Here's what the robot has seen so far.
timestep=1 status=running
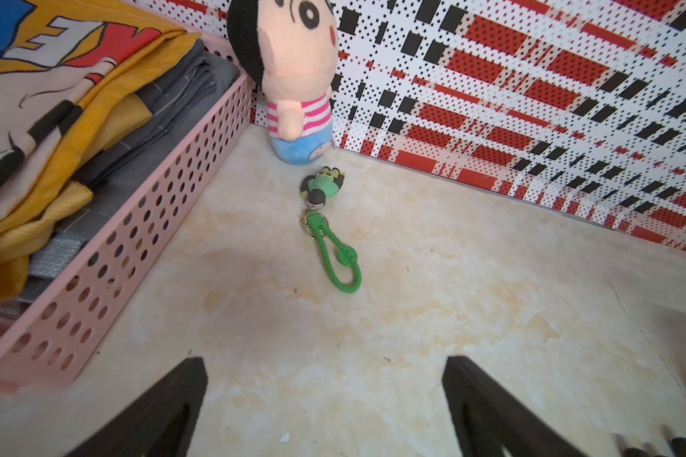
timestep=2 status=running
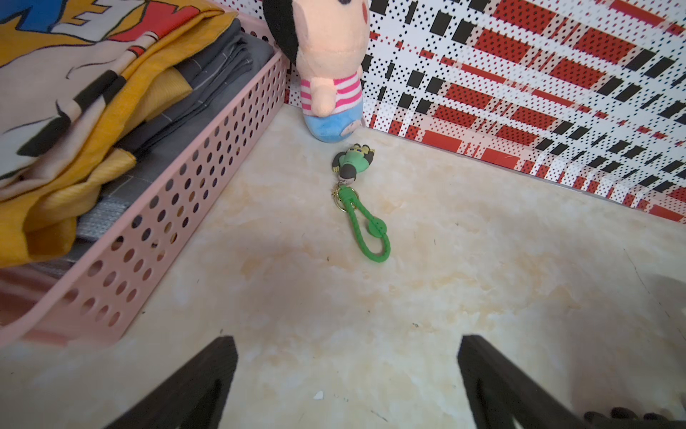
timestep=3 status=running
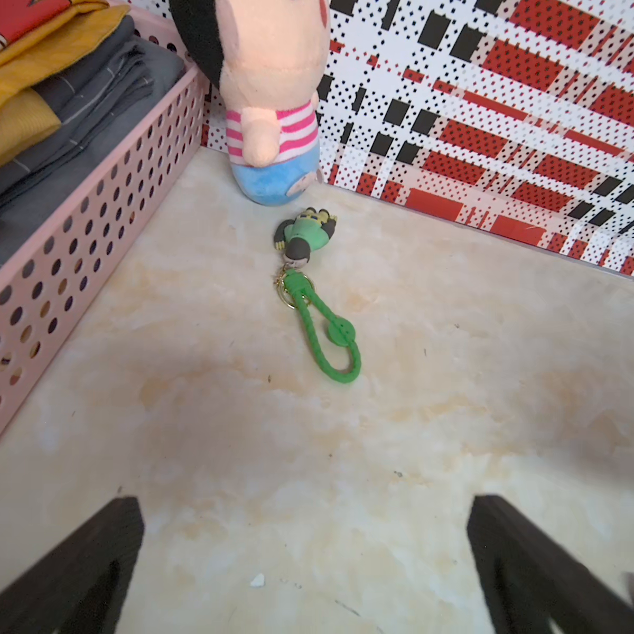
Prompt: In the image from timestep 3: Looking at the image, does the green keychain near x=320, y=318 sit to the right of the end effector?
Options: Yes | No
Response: Yes

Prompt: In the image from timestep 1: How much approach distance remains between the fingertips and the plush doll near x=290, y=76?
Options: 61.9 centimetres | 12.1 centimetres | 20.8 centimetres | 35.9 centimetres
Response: 20.8 centimetres

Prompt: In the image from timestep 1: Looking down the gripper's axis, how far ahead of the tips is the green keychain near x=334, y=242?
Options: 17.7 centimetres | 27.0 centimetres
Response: 17.7 centimetres

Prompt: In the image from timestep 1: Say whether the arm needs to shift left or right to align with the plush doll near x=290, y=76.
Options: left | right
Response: left

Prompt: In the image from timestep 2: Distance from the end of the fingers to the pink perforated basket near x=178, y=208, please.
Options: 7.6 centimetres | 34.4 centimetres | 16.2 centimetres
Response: 16.2 centimetres

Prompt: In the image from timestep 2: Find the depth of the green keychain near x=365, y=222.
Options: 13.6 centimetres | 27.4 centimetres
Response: 27.4 centimetres

